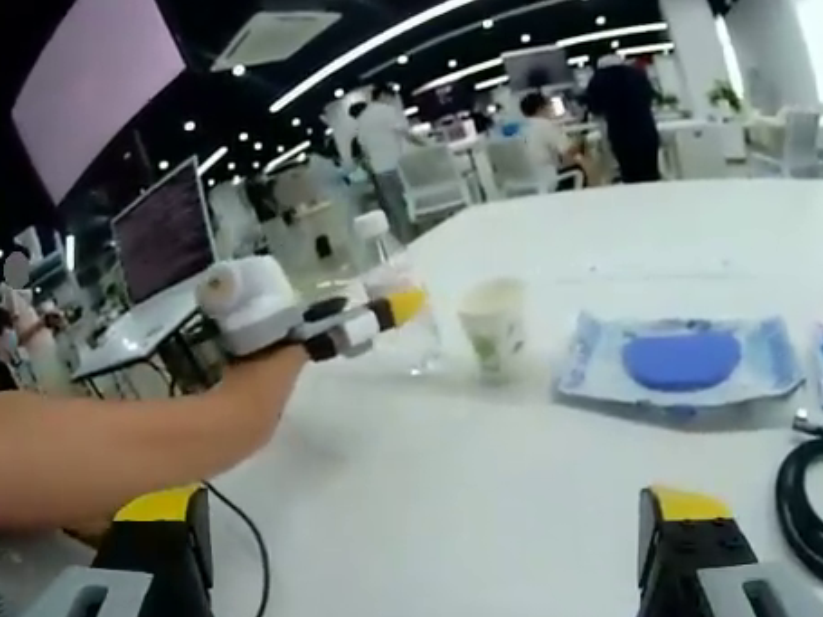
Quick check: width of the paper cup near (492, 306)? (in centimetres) About 5.2 cm.
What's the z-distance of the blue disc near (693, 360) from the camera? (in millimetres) About 252 mm.
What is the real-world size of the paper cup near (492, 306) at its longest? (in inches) About 3.8 in.
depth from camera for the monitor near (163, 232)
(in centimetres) About 63.9 cm.
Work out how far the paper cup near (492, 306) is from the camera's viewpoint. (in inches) About 13.6 in.
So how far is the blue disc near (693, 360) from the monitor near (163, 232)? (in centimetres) About 86.3 cm.
